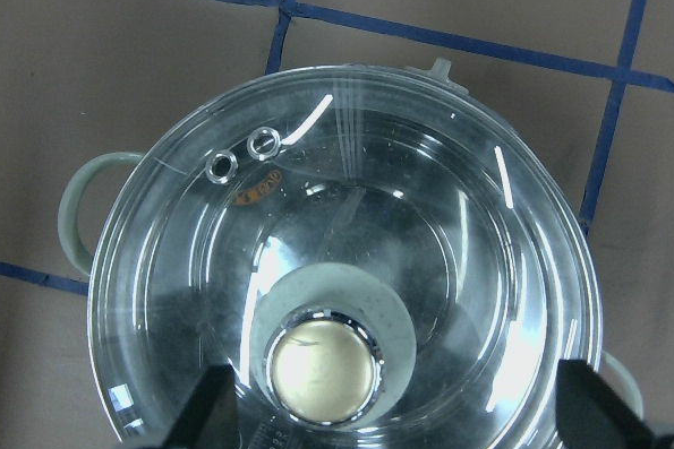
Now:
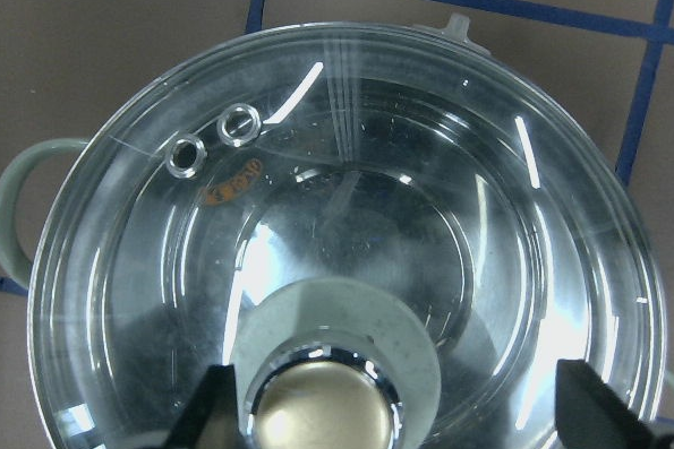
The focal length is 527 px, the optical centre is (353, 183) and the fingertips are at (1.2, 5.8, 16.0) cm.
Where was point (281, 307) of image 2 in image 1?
[292, 284]
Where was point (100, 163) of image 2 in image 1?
[151, 172]
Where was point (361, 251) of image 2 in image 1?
[361, 256]
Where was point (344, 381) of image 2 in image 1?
[339, 335]
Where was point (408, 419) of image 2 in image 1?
[388, 376]
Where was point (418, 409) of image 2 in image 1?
[397, 369]
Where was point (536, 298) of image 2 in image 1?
[509, 301]
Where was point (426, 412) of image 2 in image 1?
[404, 370]
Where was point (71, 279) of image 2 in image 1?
[123, 267]
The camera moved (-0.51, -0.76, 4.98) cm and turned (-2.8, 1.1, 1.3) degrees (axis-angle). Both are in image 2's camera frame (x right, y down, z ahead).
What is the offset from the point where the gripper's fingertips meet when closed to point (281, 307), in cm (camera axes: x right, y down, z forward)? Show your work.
In image 1: (292, 284)
Lens distortion: small
Without the rotation = (292, 284) rotated by (2.8, -1.1, -1.3) degrees = (284, 259)
Parallax in y = 259 − 307 = -48 px
Pixels from centre = 259 − 183 = 76 px
Depth = (focal length × move down − pixels from centre × move ahead) ÷ parallax = (527 × (-0.76) − 76 × 4.98) ÷ (-48) = (-400.52 − 378.48) ÷ (-48) = -779 ÷ (-48) = 16.2 cm
Right of the camera = (x − centre x) × depth ÷ focal length = (281 − 353) × 16.2 ÷ 527 = -2.2 cm
Down from the camera = (y − centre y) × depth ÷ focal length = (307 − 183) × 16.2 ÷ 527 = 3.8 cm
Offset = (right, down, depth) − fingertips = (-2.2, 3.8, 16.2) − (1.2, 5.8, 16.0) = (-3.4, -2.0, 0.2) cm
Between the fingers? no
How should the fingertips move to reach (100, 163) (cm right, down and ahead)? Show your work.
In image 1: (151, 172)
Lens distortion: small
Without the rotation = (151, 172) rotated by (2.8, -1.1, -1.3) degrees = (138, 151)
Parallax in x = 138 − 100 = 38 px
Pixels from centre = 138 − 353 = -215 px
Depth = (focal length × move right − pixels from centre × move ahead) ÷ parallax = (527 × (-0.51) − (-215) × 4.98) ÷ 38 = (-268.77 − (-1070.7)) ÷ 38 = 801.93 ÷ 38 = 21.1 cm
Right of the camera = (x − centre x) × depth ÷ focal length = (100 − 353) × 21.1 ÷ 527 = -10.1 cm
Down from the camera = (y − centre y) × depth ÷ focal length = (163 − 183) × 21.1 ÷ 527 = -0.8 cm
Offset = (right, down, depth) − fingertips = (-10.1, -0.8, 21.1) − (1.2, 5.8, 16.0) = (-11.3, -6.6, 5.1) cm
Between the fingers? no
